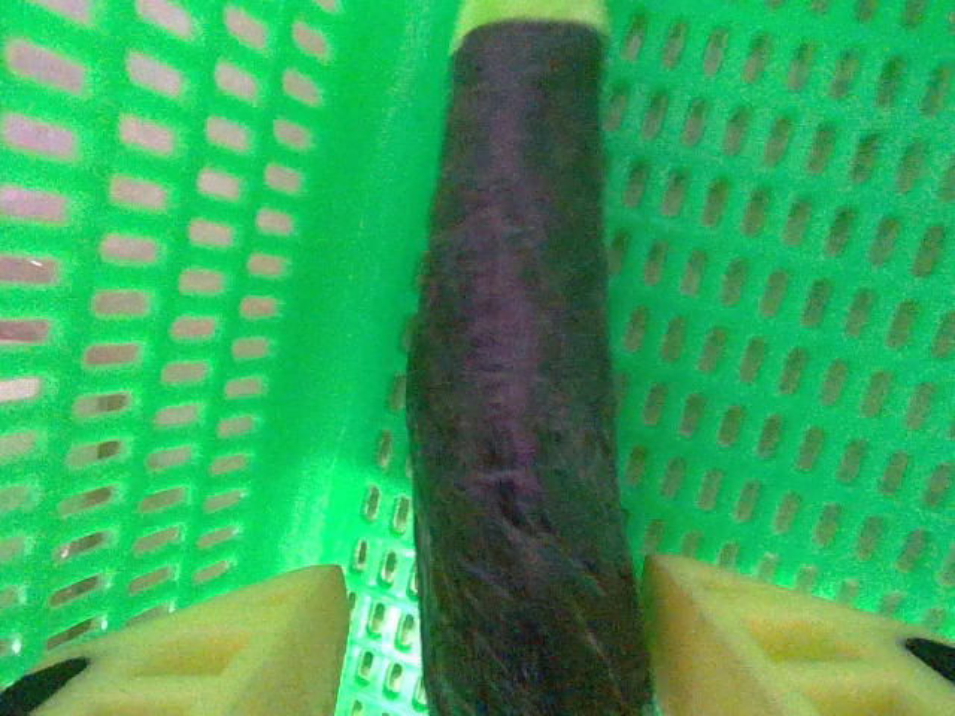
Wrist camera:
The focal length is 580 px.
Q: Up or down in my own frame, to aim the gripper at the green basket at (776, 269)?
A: Go up.
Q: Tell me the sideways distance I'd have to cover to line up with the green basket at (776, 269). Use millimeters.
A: My estimate is 47 millimeters right.
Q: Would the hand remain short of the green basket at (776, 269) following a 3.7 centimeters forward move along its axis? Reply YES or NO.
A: NO
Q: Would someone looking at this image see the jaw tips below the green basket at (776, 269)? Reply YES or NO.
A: YES.
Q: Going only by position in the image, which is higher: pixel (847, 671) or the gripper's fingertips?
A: The gripper's fingertips are higher in the image.
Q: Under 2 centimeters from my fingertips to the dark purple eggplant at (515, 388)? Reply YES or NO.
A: NO
